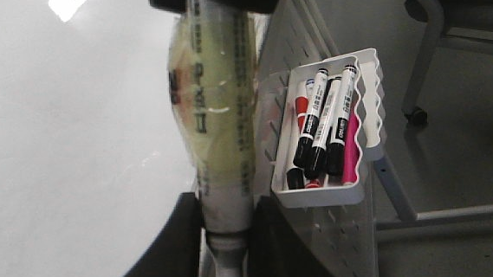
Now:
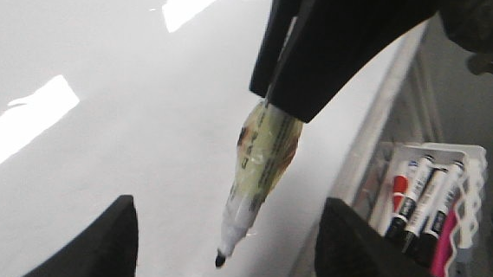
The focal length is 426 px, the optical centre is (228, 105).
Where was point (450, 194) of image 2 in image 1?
[346, 98]
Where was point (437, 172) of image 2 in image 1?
[332, 82]
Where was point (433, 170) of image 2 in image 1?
[328, 81]
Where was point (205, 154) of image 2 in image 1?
[49, 127]
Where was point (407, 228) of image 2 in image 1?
[314, 144]
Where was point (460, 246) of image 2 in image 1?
[368, 145]
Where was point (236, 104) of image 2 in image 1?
[81, 62]
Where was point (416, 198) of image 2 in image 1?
[317, 113]
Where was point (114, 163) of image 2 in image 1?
out of view
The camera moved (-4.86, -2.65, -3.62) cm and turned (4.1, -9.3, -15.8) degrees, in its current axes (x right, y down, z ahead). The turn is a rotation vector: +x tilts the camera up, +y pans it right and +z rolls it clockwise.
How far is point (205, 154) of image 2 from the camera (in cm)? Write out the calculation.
Same point in image 1: (49, 127)
Lens distortion: small
Without the rotation = (49, 127) rotated by (-4.1, 9.3, 15.8) degrees = (121, 117)
Disparity in x = 121 - 205 = -84 px
Pixels from centre = 121 - 228 = -107 px
Depth = (focal length × move right - pixels from centre × move ahead) / disparity = (426 × (-4.86) - (-107) × (-3.62)) / (-84) = (-2070.36 - 387.34) / (-84) = -2457.7 / (-84) = 29.3 cm
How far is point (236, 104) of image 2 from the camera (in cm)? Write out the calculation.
Same point in image 1: (81, 62)
Lens distortion: small
Without the rotation = (81, 62) rotated by (-4.1, 9.3, 15.8) degrees = (167, 66)
Disparity in x = 167 - 236 = -69 px
Pixels from centre = 167 - 228 = -61 px
Depth = (focal length × move right - pixels from centre × move ahead) / disparity = (426 × (-4.86) - (-61) × (-3.62)) / (-69) = (-2070.36 - 220.82) / (-69) = -2291.18 / (-69) = 33.2 cm
